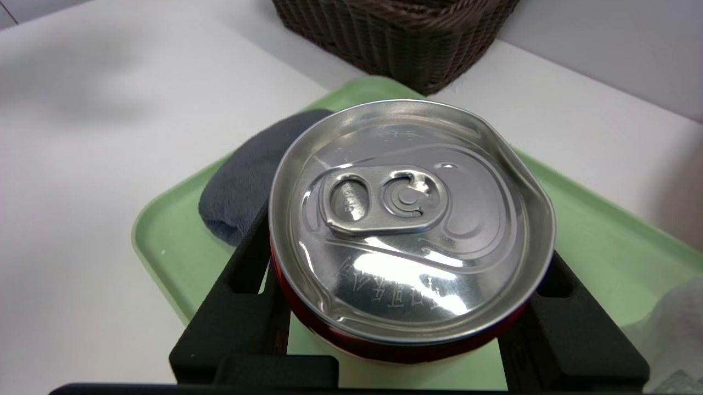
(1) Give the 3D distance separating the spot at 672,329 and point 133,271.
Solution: 0.295 meters
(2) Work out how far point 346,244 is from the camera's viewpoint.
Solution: 0.087 meters
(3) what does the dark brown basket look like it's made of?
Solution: It looks like woven wicker or a plastic imitation of it.
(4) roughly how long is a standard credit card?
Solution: A standard credit card is about 85.6 mm long.
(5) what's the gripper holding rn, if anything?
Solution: a drink can
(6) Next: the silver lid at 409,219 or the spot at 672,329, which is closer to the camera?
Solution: The silver lid
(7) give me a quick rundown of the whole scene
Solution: A metal drink can seen from above sits between the black gripper fingers, over a light green tray on a white surface. A folded or bunched grey cloth lies on the tray to the left, and part of a pale greyish item shows at the right edge. A dark brown woven basket is at the back.
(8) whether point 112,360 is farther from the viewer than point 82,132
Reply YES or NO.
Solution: NO
